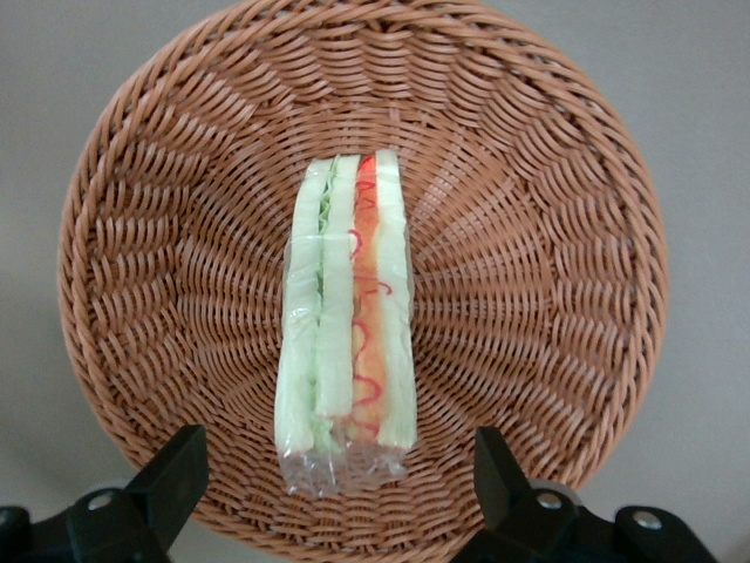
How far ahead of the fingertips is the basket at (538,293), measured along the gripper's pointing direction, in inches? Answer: 3.8
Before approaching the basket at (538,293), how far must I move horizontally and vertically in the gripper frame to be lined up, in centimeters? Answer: right: 10.2 / up: 3.3
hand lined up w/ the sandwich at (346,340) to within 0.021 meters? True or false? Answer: false
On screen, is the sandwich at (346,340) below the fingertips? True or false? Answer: false
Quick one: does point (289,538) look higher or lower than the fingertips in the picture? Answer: lower
